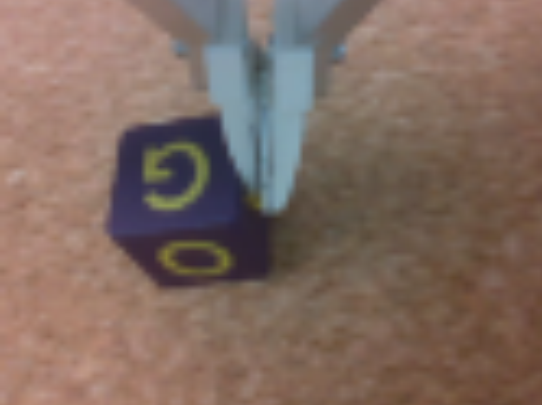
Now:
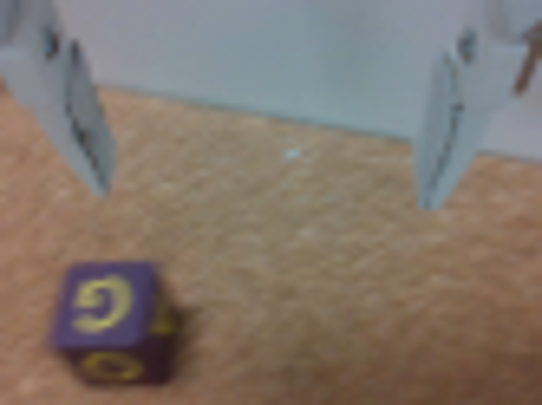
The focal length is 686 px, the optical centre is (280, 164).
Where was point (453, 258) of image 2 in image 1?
[397, 45]
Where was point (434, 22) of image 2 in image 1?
out of view
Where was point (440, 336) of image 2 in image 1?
[405, 131]
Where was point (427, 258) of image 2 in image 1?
[367, 54]
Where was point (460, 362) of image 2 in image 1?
[436, 152]
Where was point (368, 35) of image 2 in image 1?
out of view
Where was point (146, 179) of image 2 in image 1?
[7, 65]
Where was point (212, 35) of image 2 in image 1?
out of view
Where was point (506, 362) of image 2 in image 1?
[487, 136]
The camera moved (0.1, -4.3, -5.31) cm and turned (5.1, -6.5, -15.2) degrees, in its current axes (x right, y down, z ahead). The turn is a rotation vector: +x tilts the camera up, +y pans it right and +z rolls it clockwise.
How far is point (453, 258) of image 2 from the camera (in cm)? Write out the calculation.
Match in image 1: (397, 45)
Lens distortion: small
With the camera's turn undone = (397, 45) rotated by (-5.1, 6.5, 15.2) degrees = (497, 150)
Shift in y = 150 - 258 = -108 px
Pixels from centre = 150 - 164 = -14 px
Depth = (focal length × move down - pixels from centre × move ahead) / shift = (686 × (-4.3) - (-14) × (-5.31)) / (-108) = (-2949.8 - 74.34) / (-108) = -3024.14 / (-108) = 28.0 cm
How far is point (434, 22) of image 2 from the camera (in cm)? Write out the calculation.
Match in image 1: out of view, so can't triangulate
Depth ≈ 27.7 cm
